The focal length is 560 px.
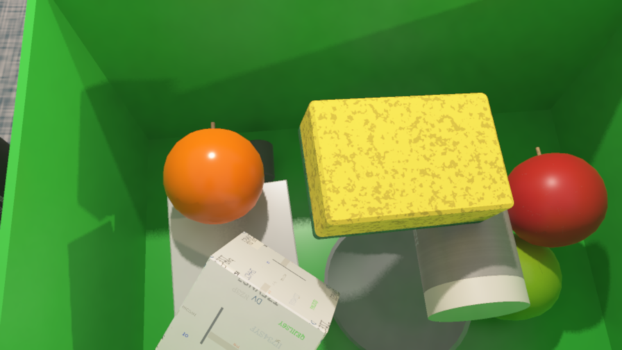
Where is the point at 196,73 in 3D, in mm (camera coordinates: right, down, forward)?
(-84, -75, 415)

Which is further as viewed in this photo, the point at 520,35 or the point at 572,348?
the point at 572,348

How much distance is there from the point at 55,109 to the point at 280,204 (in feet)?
0.501

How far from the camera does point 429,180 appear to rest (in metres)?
0.298

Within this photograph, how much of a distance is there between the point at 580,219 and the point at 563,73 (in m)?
0.145

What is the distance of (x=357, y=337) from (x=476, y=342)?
95 mm

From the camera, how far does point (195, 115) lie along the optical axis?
47.7 cm

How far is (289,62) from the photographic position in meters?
0.410

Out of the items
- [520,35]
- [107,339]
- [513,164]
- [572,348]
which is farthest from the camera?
[513,164]

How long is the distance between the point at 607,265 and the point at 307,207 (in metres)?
0.244

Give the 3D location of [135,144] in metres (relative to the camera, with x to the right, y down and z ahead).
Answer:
(-0.147, -0.025, 0.470)

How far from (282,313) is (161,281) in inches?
8.43

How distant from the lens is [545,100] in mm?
503

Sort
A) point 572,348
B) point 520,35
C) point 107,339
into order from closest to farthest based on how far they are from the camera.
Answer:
point 107,339, point 520,35, point 572,348

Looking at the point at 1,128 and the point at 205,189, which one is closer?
the point at 205,189

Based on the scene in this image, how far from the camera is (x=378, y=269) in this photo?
0.447 meters

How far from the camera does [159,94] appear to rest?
439 millimetres

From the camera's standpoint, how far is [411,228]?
1.059 feet

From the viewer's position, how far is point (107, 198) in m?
0.393

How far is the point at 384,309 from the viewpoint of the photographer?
45.0 cm

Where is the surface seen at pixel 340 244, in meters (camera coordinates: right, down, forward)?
(0.023, 0.054, 0.437)

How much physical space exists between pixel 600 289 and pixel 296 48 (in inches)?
12.21
